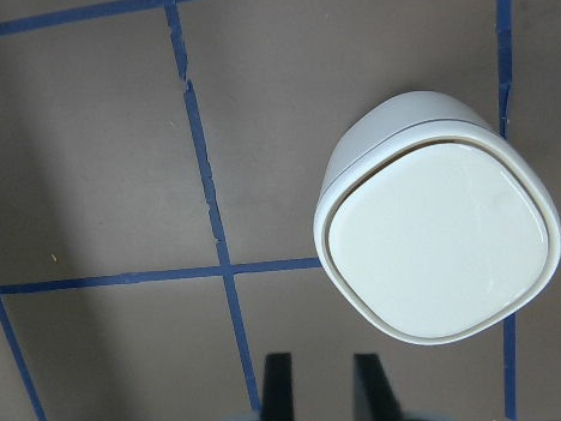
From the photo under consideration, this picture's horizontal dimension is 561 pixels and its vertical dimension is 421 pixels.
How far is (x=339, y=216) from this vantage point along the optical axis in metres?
0.32

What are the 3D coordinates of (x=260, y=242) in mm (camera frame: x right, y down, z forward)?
(-17, 28, 487)

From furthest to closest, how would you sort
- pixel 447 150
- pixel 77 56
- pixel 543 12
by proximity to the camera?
pixel 77 56
pixel 543 12
pixel 447 150

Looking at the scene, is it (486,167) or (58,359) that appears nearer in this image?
(486,167)

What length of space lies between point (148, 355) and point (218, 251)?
143 mm

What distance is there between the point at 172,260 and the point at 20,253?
0.15 metres

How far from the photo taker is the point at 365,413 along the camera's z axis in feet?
0.45

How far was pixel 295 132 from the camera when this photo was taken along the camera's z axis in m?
0.44

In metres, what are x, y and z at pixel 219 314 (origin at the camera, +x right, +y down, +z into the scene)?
(-0.057, 0.097, 0.524)

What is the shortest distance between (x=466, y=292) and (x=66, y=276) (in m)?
0.37

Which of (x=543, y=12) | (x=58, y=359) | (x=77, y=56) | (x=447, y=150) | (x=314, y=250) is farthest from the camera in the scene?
(x=58, y=359)

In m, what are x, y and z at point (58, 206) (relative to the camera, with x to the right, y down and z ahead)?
(-0.200, -0.003, 0.500)

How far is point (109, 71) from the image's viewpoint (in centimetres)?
44.1

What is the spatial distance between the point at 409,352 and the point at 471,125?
0.914 ft

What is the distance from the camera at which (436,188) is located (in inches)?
11.87

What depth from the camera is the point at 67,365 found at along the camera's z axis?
575 millimetres

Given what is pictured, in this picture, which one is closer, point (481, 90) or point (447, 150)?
point (447, 150)

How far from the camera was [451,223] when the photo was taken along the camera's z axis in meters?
0.31

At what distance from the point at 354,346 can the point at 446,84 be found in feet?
0.82

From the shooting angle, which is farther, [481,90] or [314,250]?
[314,250]

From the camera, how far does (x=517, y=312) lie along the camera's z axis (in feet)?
1.58

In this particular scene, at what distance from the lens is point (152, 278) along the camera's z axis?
518mm

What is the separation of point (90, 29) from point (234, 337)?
30.1 cm
